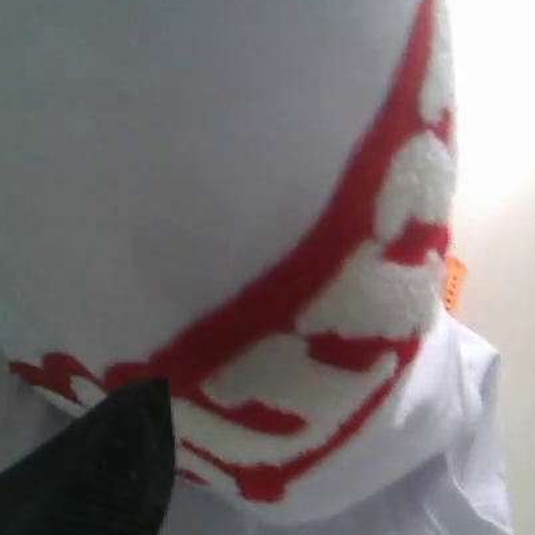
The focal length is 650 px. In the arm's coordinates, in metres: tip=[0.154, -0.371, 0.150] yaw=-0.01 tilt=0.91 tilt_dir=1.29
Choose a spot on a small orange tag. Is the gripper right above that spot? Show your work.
Small orange tag: at (457, 269)
Going straight down, the gripper lands at: (221, 523)
Offset right in the picture ≈ 0.111 m
Offset up in the picture ≈ 0.130 m
Picture right, in the arm's axes = (cos(yaw), sin(yaw)) = (cos(-0.01), sin(-0.01)) = (1.000, -0.010)
Picture up, in the arm's axes = (-sin(yaw), cos(yaw)) = (0.010, 1.000)
Move = offset right * picture right + offset up * picture up = 0.111 * (1.000, -0.010) + 0.130 * (0.010, 1.000) = (0.112, 0.129) m
Target = tip + move = (0.154, -0.371) + (0.112, 0.129) = (0.266, -0.242) m
Distance to move = sqrt(0.112^2 + 0.129^2) = 0.171 m
Lined up (within 0.02 m)? 0.171 >= 0.02, so no
